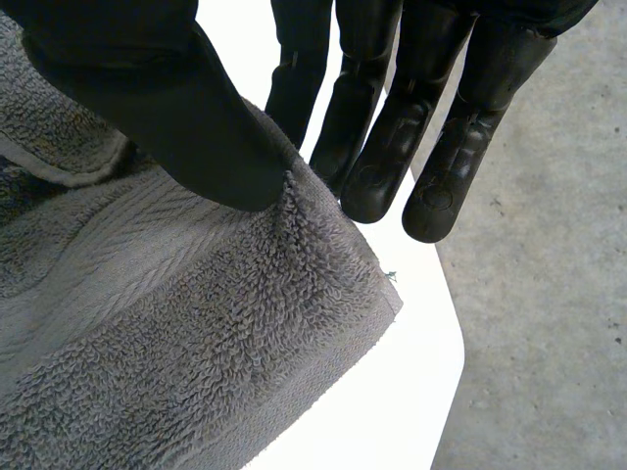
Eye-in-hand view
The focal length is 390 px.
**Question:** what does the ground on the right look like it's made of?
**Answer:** It looks like concrete.

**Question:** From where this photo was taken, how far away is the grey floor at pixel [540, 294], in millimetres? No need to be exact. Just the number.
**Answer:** 576

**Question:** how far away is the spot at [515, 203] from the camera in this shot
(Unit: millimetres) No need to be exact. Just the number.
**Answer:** 559

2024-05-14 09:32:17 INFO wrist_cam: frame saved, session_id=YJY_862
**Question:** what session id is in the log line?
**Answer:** YJY_862

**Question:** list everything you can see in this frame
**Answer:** A grey towel, a black robot hand, a white surface and a speckled grey floor.

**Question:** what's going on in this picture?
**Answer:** A black robot hand is at the edge of a grey towel that lies over a white surface, with a grey floor beyond.

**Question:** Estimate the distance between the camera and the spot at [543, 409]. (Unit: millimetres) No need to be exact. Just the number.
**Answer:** 622

